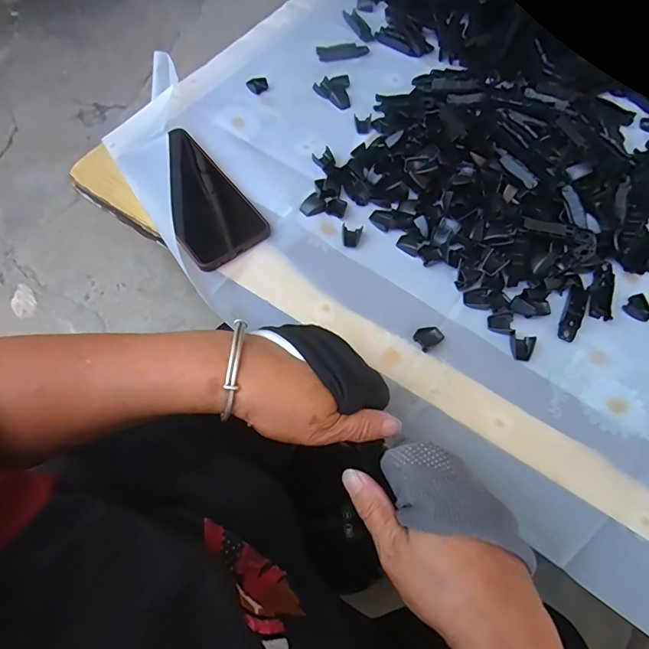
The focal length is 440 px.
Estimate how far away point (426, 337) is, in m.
0.376
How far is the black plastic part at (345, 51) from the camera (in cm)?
55.2
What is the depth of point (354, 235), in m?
0.420
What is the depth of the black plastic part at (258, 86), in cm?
51.5
